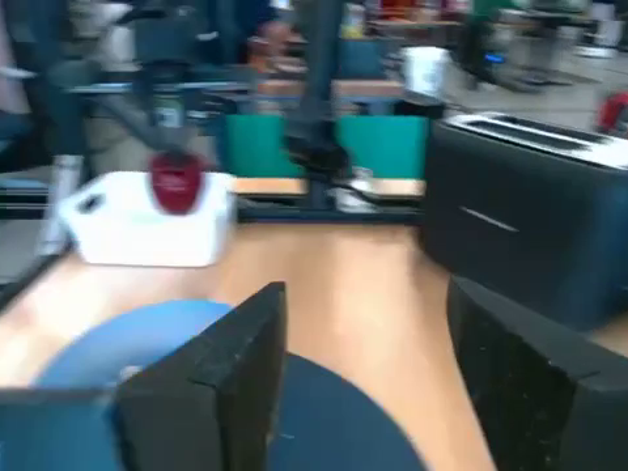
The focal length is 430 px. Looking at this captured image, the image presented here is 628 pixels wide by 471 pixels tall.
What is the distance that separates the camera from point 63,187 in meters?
0.621

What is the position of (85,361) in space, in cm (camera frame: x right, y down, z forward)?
(-18.4, 10.2, 34.3)

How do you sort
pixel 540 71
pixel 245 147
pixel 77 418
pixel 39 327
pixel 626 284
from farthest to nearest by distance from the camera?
pixel 540 71, pixel 245 147, pixel 39 327, pixel 626 284, pixel 77 418

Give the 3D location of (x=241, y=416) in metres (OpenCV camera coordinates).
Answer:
(-0.012, 0.030, 0.070)

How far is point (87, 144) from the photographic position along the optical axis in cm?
63.2

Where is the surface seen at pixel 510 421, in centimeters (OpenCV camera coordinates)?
(3.5, 3.3, 7.5)

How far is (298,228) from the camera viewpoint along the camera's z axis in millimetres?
656

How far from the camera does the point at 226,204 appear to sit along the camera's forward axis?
598 millimetres

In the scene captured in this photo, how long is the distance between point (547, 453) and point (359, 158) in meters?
1.871

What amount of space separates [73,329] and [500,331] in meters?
0.489

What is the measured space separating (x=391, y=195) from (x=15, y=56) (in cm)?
321.5

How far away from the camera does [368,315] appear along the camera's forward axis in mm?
468

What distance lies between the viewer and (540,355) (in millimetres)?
65

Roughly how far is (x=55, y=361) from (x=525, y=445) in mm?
347

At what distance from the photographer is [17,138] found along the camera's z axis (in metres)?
2.626

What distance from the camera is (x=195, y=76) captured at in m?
0.403

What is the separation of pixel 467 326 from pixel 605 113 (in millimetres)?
4923

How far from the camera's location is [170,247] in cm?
54.5

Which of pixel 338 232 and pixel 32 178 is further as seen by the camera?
pixel 32 178

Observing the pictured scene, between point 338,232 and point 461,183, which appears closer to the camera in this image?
point 461,183

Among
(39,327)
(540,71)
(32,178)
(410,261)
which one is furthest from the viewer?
(540,71)

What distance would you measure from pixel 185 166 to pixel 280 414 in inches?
9.96
